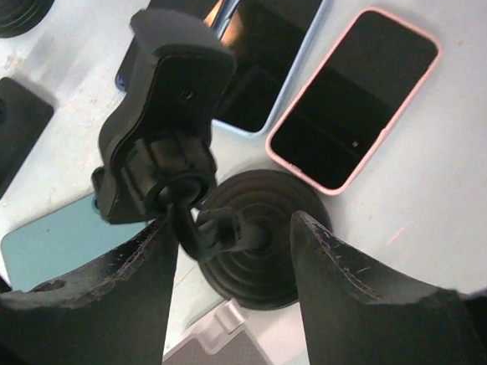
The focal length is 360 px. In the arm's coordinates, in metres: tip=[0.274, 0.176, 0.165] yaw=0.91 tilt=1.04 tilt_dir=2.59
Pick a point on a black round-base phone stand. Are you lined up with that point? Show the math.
Black round-base phone stand: at (6, 0)
Spot straight below the gripper: (237, 218)
Offset right in the image: about -0.262 m
Offset up in the image: about 0.227 m
Image right, in the arm's axes = (cos(yaw), sin(yaw)) = (cos(0.91), sin(0.91)) = (0.614, 0.790)
Image up, in the arm's axes = (-sin(yaw), cos(yaw)) = (-0.790, 0.614)
Move = offset right * image right + offset up * image up = -0.262 * (0.614, 0.790) + 0.227 * (-0.790, 0.614) = (-0.340, -0.068) m
Target = tip + move = (0.274, 0.176) + (-0.340, -0.068) = (-0.066, 0.108) m
Length of the move = sqrt((-0.340)^2 + (-0.068)^2) = 0.347 m
Lined up (within 0.02 m)? 0.347 >= 0.02, so no
